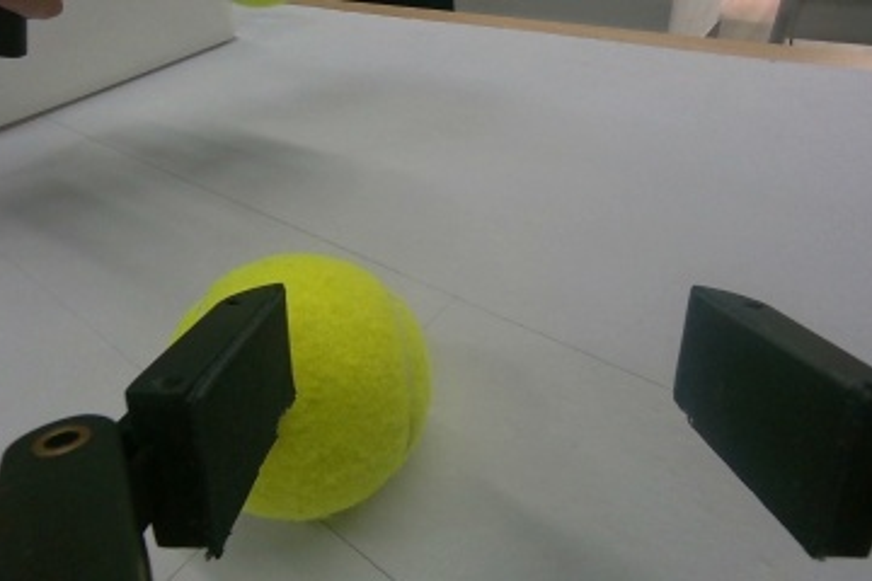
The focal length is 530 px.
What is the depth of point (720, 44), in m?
0.441
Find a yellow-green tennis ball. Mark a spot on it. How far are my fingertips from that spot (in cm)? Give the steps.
Where the fingertips would meet: at (476, 320), depth: about 11.2 cm
Yellow-green tennis ball: at (352, 422), depth: about 11.7 cm
Ahead = object depth - fingertip depth = 11.7 - 11.2 = 0.5 cm
Right of the fingertips: about -2.7 cm
Down from the fingertips: about 2.3 cm
Straight-line distance = sqrt(ahead^2 + right^2 + down^2) = sqrt(0.5^2 + (-2.7)^2 + 2.3^2) = 3.6 cm
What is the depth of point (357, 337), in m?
0.121
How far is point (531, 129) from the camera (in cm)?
30.6
